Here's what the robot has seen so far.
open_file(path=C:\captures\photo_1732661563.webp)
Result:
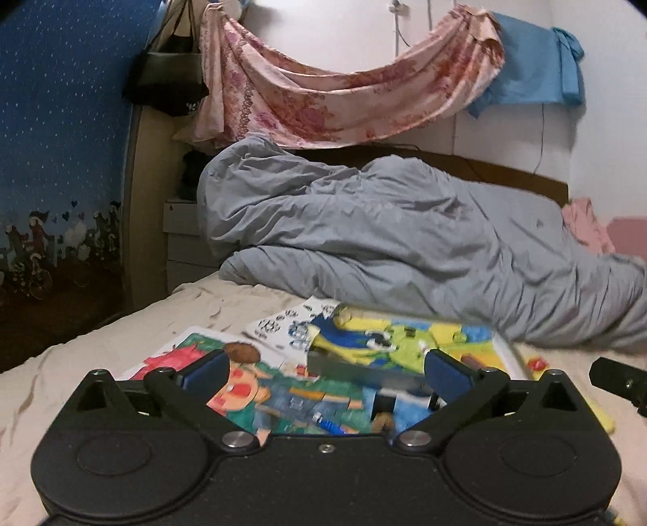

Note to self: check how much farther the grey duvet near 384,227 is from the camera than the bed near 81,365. 387 mm
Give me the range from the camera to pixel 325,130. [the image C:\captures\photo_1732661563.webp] 1241 mm
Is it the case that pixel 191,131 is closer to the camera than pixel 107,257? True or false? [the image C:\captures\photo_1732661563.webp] False
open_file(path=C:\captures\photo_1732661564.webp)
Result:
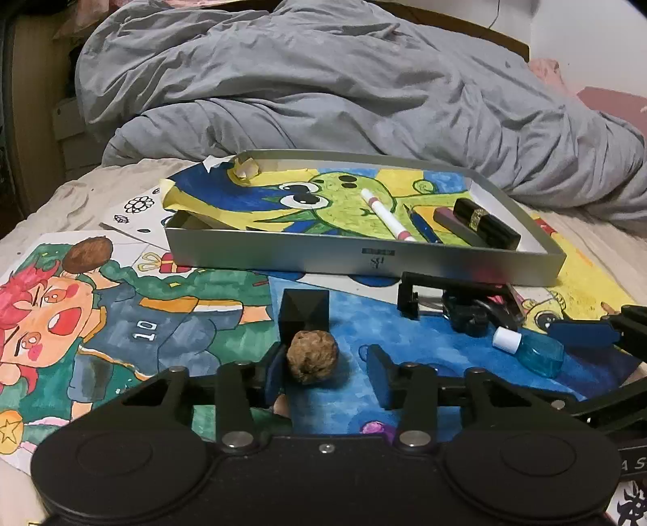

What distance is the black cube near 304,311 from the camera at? 166 mm
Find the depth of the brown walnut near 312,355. 142 mm
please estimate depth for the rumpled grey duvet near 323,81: 413 mm
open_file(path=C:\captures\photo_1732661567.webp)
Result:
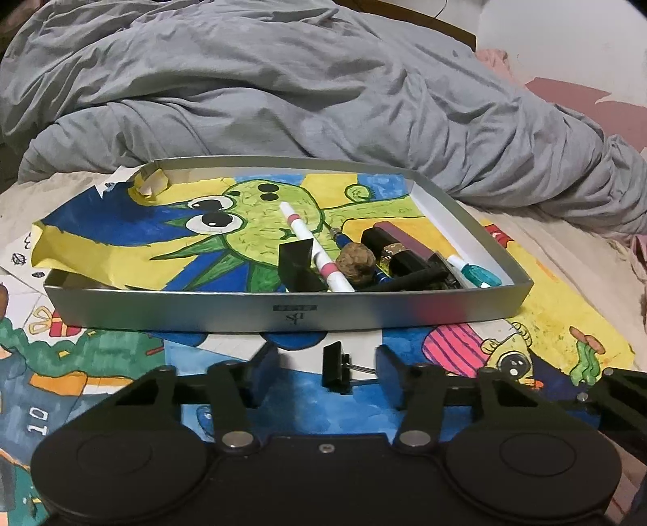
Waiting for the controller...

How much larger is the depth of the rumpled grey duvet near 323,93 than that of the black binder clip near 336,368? 212 mm
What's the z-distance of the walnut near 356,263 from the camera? 202 mm
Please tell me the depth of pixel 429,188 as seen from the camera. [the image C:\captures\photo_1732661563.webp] 831 mm
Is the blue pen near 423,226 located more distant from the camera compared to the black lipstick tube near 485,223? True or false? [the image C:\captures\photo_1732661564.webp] True
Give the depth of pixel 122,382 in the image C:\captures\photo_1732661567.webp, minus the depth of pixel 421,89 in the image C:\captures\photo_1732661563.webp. -1006 mm
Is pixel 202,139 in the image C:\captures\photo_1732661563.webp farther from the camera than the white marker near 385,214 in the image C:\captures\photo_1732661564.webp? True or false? True
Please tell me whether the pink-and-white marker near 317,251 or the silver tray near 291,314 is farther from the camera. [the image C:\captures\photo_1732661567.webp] The pink-and-white marker
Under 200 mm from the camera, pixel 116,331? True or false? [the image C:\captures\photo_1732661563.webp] False
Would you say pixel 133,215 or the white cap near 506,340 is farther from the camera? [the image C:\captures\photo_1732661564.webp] Pixel 133,215
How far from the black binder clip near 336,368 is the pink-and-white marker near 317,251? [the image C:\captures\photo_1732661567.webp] 101 mm
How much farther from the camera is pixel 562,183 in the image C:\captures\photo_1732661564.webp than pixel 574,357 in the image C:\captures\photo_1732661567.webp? 186 mm
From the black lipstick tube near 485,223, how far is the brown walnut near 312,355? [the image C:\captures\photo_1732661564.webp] 208 mm
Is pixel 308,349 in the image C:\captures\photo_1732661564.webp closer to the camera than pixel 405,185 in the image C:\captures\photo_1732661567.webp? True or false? True
